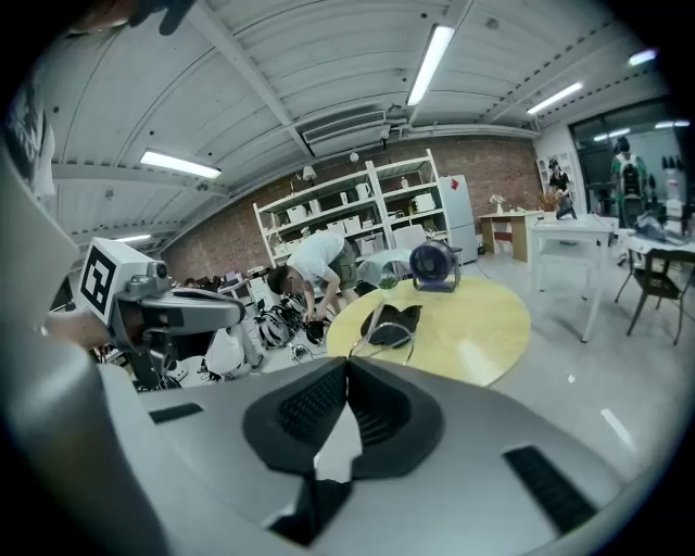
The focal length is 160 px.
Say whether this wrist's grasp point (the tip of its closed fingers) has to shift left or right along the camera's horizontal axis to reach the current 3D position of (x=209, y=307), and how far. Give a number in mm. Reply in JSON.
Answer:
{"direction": "left", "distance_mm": 130}

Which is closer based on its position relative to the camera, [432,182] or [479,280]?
[479,280]

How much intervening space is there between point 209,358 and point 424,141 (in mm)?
4523

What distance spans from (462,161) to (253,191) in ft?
14.323

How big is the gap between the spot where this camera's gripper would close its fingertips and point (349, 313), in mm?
516

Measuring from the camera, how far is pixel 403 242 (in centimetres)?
231.6

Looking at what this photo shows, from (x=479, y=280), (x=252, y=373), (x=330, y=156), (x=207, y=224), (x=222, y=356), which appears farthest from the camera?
(x=207, y=224)

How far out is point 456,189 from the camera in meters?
2.164

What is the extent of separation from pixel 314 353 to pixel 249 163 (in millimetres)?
3313

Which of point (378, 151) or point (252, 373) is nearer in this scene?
point (252, 373)

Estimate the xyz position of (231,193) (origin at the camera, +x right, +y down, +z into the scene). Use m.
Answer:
(-2.492, -1.714, 2.899)

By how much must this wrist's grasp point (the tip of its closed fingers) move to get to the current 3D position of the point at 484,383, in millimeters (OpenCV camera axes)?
(234, 130, 85)

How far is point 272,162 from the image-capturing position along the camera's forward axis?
266.5 cm

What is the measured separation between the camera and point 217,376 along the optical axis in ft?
4.377

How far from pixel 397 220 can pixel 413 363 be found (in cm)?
237.4

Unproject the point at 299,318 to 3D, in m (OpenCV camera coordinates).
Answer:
(-0.696, 0.656, 2.264)

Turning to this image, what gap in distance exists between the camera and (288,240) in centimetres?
307.4

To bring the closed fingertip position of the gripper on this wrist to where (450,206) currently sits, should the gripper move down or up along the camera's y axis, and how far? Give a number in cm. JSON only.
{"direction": "up", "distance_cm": 110.4}

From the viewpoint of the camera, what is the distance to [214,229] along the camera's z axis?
10.578 ft

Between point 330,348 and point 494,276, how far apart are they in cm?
246.6

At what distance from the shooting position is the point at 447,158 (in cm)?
254.3

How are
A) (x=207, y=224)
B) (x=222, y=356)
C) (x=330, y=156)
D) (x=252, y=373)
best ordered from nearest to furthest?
(x=222, y=356), (x=252, y=373), (x=330, y=156), (x=207, y=224)

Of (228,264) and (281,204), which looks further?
(228,264)

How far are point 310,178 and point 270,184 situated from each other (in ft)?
3.888

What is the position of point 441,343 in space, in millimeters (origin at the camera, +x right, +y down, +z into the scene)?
(212, 159, 323)

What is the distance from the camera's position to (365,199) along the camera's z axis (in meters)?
2.316

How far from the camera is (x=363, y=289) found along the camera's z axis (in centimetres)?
252.2
